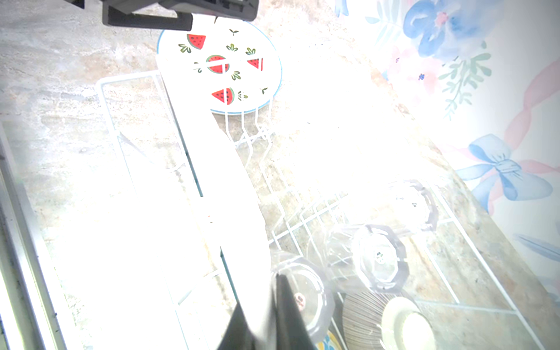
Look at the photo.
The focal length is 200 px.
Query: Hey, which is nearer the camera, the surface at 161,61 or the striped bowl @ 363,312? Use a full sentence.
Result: The nearer to the camera, of the surface at 161,61 and the striped bowl @ 363,312, is the surface at 161,61.
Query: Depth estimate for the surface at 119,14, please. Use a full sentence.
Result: The distance from the camera to the surface at 119,14 comes out to 17.0 centimeters.
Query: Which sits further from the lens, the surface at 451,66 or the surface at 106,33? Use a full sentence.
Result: For the surface at 106,33 versus the surface at 451,66, the deeper object is the surface at 451,66.
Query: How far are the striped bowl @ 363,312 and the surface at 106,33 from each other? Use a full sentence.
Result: The actual distance between the striped bowl @ 363,312 and the surface at 106,33 is close to 55.2 centimeters.
